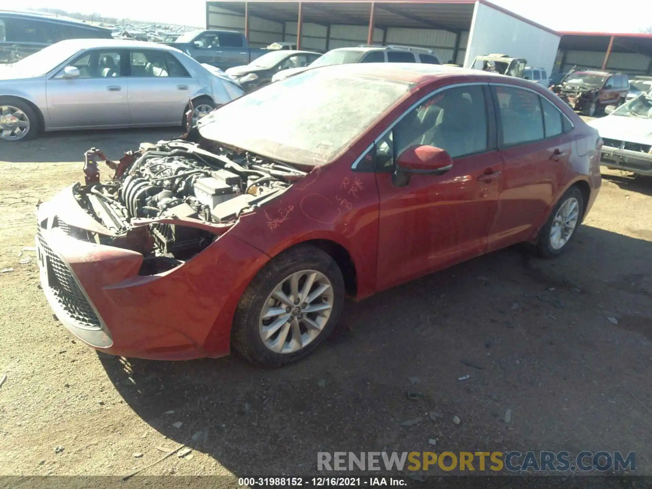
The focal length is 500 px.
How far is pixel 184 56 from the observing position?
9266mm

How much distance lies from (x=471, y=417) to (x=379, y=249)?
1152mm

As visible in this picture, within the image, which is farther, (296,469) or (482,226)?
(482,226)

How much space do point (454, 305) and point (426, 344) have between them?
2.21 feet

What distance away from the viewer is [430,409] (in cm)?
287

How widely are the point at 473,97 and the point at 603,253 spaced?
267 cm

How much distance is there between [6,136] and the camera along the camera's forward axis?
7.80 meters

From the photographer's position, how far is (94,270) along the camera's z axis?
2.51 metres

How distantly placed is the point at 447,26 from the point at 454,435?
1204 inches

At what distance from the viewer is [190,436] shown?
8.42 feet

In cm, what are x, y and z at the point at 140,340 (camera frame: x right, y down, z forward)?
(-97, 50, 262)

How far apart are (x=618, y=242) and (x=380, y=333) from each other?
12.1ft

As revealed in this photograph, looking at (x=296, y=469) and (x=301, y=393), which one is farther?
(x=301, y=393)

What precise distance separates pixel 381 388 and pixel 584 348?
5.36 feet

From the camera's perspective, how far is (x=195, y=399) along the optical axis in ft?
9.22

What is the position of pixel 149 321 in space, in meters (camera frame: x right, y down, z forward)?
(-0.92, 0.40, 2.60)

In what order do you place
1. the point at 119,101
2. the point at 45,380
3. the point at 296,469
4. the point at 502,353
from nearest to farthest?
the point at 296,469 < the point at 45,380 < the point at 502,353 < the point at 119,101

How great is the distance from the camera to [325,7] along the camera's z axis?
26.8 metres

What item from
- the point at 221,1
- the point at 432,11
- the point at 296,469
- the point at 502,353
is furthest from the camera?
the point at 221,1

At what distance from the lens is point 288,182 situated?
9.96ft

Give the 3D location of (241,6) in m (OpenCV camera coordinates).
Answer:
(-4.99, -14.12, 29.77)

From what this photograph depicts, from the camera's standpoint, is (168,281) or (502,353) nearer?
(168,281)

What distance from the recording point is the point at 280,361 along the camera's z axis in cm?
306
